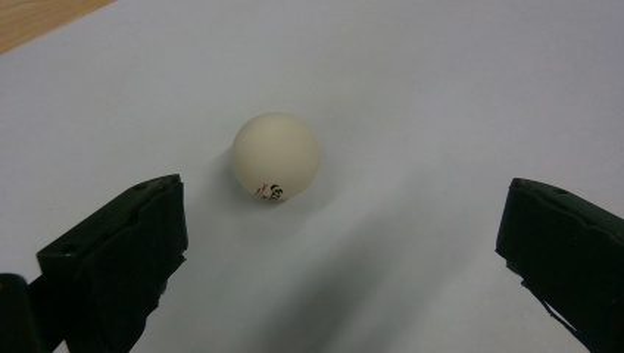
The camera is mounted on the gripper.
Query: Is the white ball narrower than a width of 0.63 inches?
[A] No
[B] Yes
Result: A
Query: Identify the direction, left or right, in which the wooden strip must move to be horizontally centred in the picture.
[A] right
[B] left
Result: A
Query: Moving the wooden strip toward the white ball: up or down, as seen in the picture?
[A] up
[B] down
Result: B
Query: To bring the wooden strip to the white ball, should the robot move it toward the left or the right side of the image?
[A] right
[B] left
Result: A
